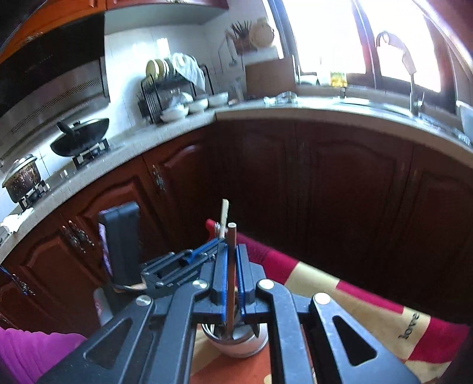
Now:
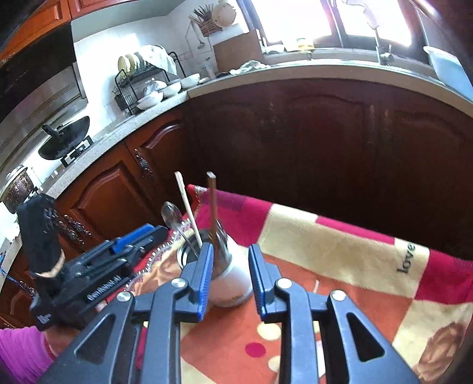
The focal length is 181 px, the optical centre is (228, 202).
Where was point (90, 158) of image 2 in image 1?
[104, 167]
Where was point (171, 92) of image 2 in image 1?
[198, 108]
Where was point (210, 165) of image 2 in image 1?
[227, 195]
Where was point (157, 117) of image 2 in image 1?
[181, 135]
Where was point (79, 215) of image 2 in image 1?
[85, 223]
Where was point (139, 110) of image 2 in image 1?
[161, 121]
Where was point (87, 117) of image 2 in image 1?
[107, 119]
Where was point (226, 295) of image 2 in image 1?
[239, 351]
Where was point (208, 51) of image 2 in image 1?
[239, 71]
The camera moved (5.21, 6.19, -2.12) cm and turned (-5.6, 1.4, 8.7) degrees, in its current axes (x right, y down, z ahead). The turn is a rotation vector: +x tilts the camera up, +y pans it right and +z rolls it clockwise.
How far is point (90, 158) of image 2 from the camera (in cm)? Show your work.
In image 1: (104, 167)
Lens distortion: too large to triangulate
Depth by eye: about 52.4 cm
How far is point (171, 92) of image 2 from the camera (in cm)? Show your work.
In image 1: (198, 108)
Lens distortion: too large to triangulate
Depth by eye: about 88.7 cm
